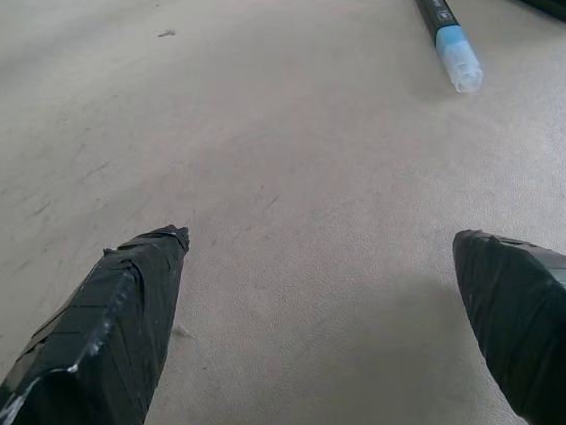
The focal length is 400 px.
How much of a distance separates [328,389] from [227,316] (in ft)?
0.101

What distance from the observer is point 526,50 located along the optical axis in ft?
0.538

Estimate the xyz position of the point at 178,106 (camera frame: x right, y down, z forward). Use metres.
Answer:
(-0.043, -0.043, 0.164)

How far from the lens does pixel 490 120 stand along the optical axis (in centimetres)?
14.1

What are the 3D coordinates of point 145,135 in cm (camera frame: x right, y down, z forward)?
(-5.3, -3.0, 15.6)

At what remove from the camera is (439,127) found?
0.463ft

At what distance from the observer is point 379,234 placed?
0.116m

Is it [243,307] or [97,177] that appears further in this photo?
[97,177]

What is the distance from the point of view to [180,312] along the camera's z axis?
106mm

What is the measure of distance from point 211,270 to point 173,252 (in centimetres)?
2.6

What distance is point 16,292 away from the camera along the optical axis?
0.115m

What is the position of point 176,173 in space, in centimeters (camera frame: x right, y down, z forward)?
(-3.7, -1.4, 14.1)

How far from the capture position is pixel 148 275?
77mm

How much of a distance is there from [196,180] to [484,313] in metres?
0.095

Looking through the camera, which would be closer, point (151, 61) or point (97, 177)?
point (97, 177)

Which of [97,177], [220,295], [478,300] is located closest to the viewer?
[478,300]

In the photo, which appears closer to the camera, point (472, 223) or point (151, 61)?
point (472, 223)

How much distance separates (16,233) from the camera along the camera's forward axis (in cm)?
13.0

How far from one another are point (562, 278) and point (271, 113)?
113 mm

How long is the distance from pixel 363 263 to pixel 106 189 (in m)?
0.091

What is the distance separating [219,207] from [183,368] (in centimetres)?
5.0

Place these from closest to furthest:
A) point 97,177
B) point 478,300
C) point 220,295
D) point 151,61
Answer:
point 478,300 < point 220,295 < point 97,177 < point 151,61

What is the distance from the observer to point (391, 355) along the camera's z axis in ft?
0.308
